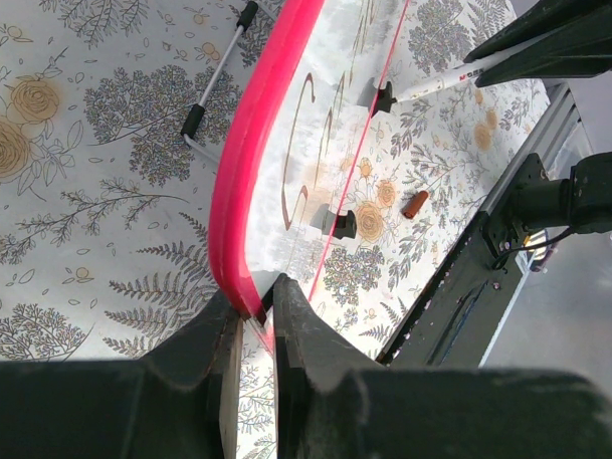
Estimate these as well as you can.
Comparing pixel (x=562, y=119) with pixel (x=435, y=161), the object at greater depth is pixel (x=562, y=119).
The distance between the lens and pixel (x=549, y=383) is 3.5 centimetres.
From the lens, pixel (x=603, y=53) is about 26.2 centimetres away.
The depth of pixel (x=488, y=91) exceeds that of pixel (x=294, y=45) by 55.0 centimetres.
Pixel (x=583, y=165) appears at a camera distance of 55.2 centimetres.
